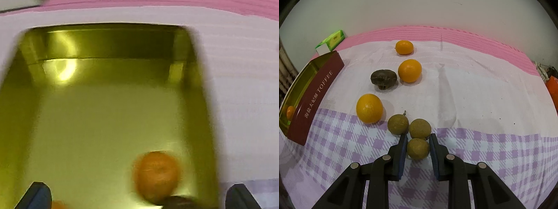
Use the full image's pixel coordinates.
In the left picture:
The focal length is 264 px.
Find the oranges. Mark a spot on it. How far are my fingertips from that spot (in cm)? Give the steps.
Where the fingertips would meet: pixel (136, 183), depth ~ 13.1 cm
Oranges: pixel (157, 175), depth ~ 18.7 cm
Forward = object depth - fingertip depth = 18.7 - 13.1 = 5.6 cm
Right of the fingertips ~ 1.5 cm
Down from the fingertips ~ 0.9 cm
Distance = sqrt(forward**2 + right**2 + down**2) = sqrt(5.6**2 + 1.5**2 + 0.9**2) = 5.9 cm
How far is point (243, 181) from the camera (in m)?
0.214
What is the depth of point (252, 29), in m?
0.329
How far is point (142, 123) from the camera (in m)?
0.244
